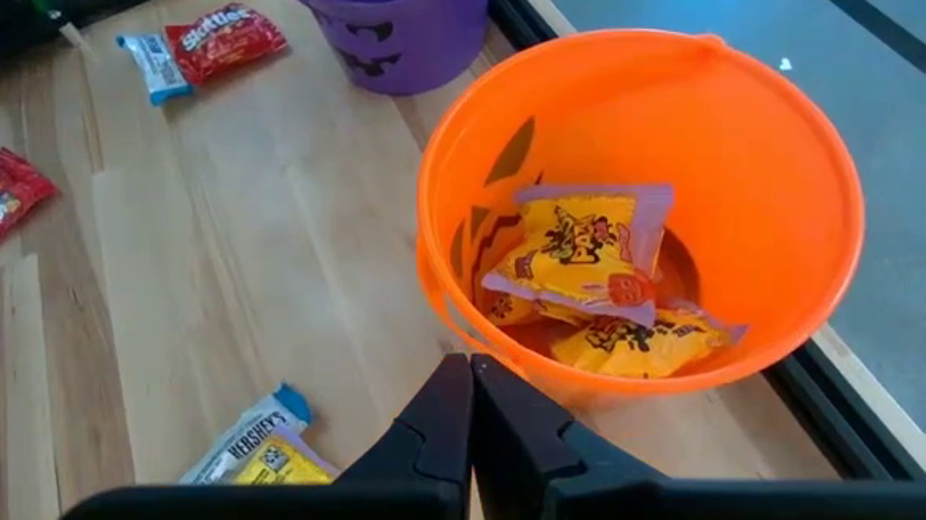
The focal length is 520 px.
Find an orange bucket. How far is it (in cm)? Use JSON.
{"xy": [616, 106], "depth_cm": 23.2}
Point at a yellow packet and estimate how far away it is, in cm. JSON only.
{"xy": [282, 463], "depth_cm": 24.7}
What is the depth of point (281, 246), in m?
0.33
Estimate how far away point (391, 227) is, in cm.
32.1
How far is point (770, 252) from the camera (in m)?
0.20
